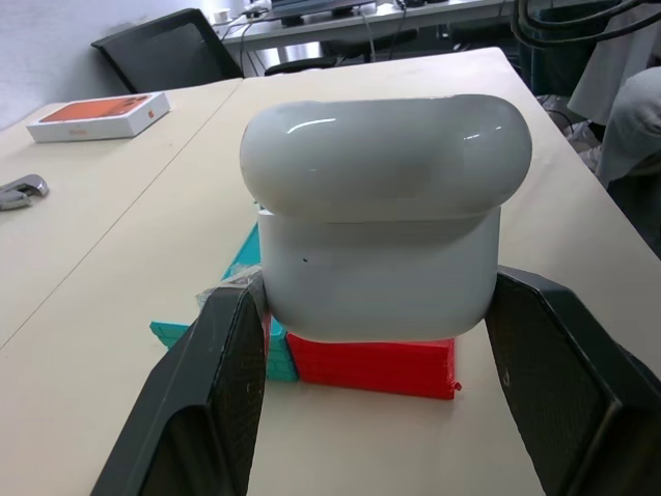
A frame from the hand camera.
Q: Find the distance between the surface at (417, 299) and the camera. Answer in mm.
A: 85 mm
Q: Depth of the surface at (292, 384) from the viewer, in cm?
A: 21.1 cm
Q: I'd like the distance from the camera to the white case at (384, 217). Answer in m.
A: 0.076 m
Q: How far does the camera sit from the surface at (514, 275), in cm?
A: 8.6 cm
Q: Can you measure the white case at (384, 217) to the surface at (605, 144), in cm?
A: 135.4 cm
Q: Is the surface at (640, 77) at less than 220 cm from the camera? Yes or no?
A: yes
